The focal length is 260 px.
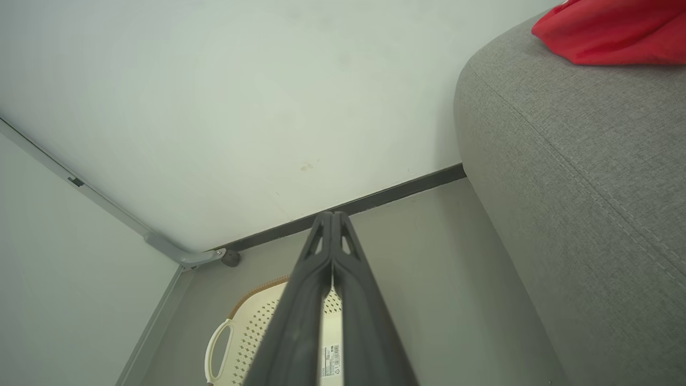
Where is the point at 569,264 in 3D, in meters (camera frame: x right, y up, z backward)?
(0.184, -0.042, -0.208)

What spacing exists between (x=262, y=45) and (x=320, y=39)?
112 mm

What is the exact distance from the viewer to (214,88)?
56.1 cm

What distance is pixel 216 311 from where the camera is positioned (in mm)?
806

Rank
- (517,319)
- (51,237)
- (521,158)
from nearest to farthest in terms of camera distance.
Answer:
(521,158) → (517,319) → (51,237)

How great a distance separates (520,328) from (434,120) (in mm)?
436

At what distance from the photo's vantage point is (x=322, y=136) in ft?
2.052

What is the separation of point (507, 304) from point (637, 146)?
35.8 centimetres

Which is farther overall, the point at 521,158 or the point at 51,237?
the point at 51,237

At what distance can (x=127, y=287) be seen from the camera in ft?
2.589

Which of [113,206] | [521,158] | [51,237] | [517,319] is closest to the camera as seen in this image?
[521,158]

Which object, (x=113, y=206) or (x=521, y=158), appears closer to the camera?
(x=521, y=158)

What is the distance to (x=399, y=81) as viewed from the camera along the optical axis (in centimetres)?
52.9

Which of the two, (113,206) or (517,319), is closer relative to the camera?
(517,319)

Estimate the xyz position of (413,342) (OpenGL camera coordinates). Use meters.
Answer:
(0.131, -0.242, -0.491)

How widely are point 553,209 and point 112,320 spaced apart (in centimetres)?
103.0

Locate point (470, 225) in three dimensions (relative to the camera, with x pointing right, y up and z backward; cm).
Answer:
(28.4, -2.7, -58.7)

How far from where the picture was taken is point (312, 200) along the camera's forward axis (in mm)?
772

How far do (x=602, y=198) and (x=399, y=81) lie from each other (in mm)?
436

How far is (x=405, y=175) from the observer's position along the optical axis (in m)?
0.691

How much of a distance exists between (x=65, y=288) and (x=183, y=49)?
2.230 feet

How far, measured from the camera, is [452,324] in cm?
47.8

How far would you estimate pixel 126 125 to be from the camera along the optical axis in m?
0.630
